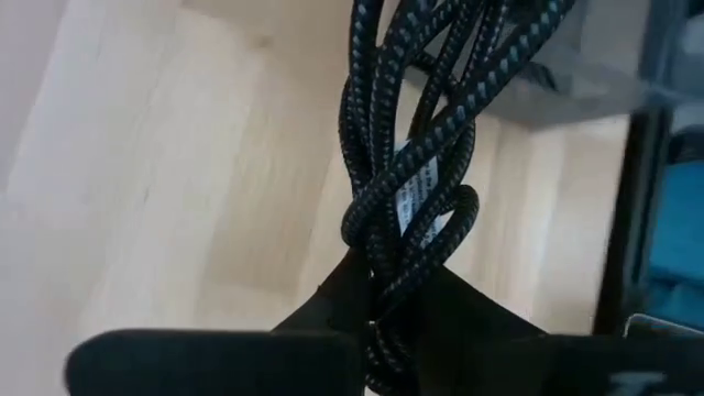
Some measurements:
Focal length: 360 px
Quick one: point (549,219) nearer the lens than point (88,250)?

no

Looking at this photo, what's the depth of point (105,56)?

17.0 cm, roughly.

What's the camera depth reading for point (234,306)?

I'd say 17.8 cm.

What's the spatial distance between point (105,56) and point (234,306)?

Roughly 13.7 cm in a straight line.

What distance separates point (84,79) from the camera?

Approximately 16.8 cm.

